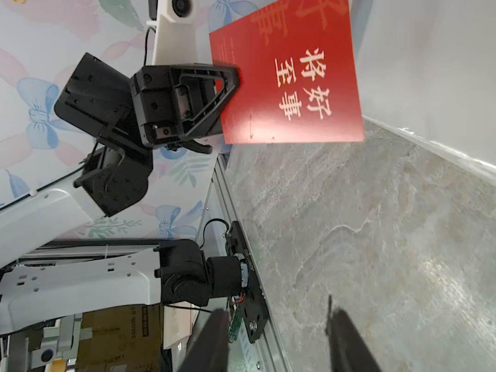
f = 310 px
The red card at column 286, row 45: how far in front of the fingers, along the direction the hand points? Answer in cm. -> Approx. 16.2 cm.
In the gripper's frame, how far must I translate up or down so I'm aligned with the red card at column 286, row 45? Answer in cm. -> Up: 5.0 cm.
